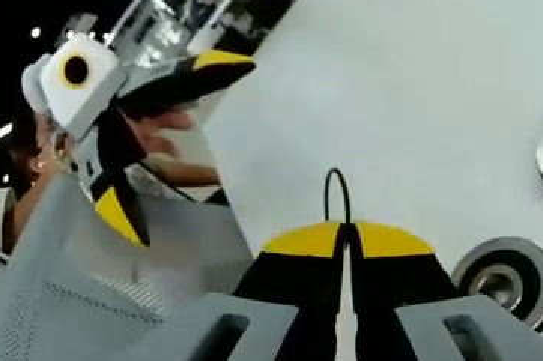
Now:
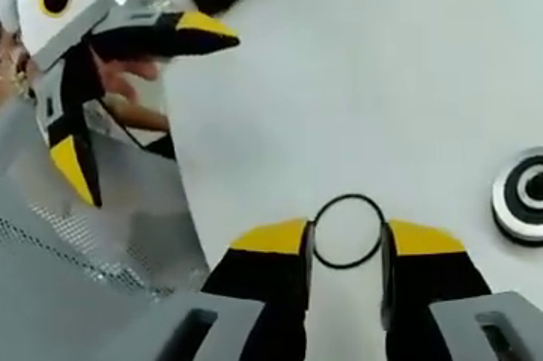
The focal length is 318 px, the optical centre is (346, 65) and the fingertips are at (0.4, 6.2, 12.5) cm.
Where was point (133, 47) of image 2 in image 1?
[159, 100]
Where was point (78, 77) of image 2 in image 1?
[114, 140]
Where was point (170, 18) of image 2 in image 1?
[186, 63]
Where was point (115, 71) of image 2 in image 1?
[150, 130]
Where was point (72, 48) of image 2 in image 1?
[102, 114]
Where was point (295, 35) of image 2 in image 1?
[317, 57]
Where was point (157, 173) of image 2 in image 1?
[212, 219]
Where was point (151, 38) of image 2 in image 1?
[172, 85]
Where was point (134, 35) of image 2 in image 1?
[157, 87]
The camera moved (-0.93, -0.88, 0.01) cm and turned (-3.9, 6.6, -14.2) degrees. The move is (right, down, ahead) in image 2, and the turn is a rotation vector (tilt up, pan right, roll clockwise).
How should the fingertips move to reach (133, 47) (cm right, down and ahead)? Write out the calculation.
Same point in image 1: (159, 100)
Lens distortion: too large to triangulate
Depth ≈ 20.3 cm
Right of the camera ≈ -16.3 cm
Down from the camera ≈ -1.4 cm
Offset = (right, down, depth) - fingertips = (-16.3, -1.4, 20.3) - (0.4, 6.2, 12.5) = (-16.7, -7.6, 7.8) cm
Between the fingers? no
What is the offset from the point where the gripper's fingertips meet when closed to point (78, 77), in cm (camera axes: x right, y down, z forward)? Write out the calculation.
Same point in image 1: (114, 140)
Lens distortion: too large to triangulate
Depth ≈ 19.1 cm
Right of the camera ≈ -21.8 cm
Down from the camera ≈ 1.0 cm
Offset = (right, down, depth) - fingertips = (-21.8, 1.0, 19.1) - (0.4, 6.2, 12.5) = (-22.2, -5.2, 6.6) cm
Between the fingers? no
